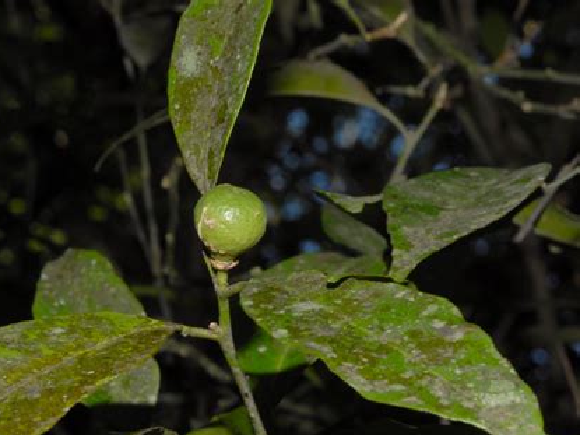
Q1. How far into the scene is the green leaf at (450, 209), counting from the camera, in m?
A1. About 0.465 metres.

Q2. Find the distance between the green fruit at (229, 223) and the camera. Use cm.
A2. About 40.4 centimetres.

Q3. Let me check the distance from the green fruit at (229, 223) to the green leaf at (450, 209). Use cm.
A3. About 8.8 centimetres.

